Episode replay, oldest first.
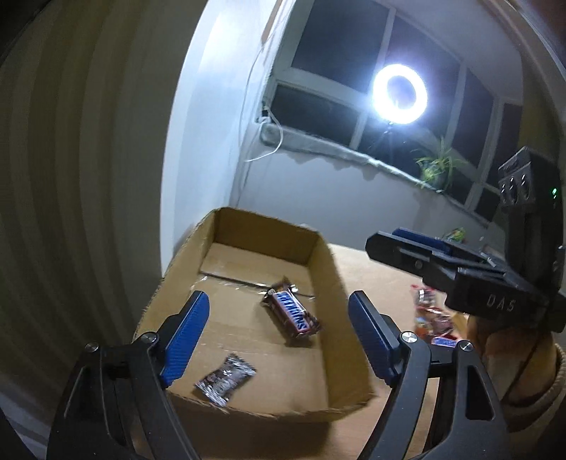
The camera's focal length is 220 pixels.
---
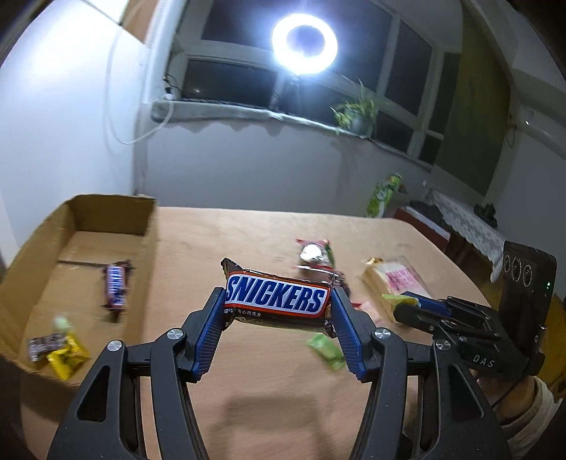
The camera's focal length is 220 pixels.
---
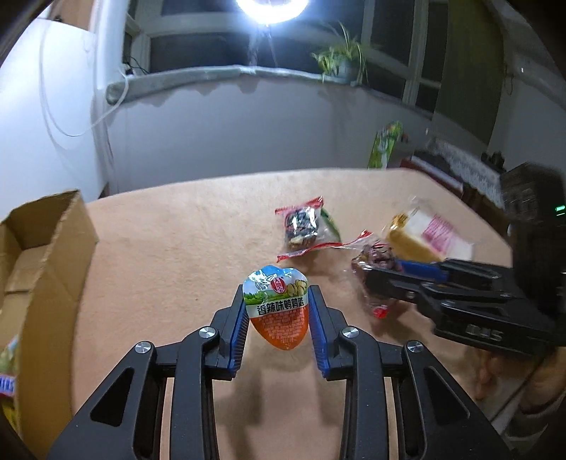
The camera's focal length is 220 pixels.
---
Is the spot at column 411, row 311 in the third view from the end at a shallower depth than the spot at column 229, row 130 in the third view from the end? yes
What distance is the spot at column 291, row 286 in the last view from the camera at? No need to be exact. Along the camera's viewing axis, the spot at column 291, row 286 in the last view is 0.11 metres out.
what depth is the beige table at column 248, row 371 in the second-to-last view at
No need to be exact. The photo places the beige table at column 248, row 371 in the second-to-last view at a depth of 0.17 metres.
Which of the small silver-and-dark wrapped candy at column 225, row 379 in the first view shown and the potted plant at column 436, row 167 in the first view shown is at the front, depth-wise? Between the small silver-and-dark wrapped candy at column 225, row 379 in the first view shown and the potted plant at column 436, row 167 in the first view shown, the one more in the foreground is the small silver-and-dark wrapped candy.
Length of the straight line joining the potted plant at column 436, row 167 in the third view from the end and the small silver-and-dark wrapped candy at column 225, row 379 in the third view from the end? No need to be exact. The distance from the potted plant at column 436, row 167 in the third view from the end to the small silver-and-dark wrapped candy at column 225, row 379 in the third view from the end is 1.08 metres.
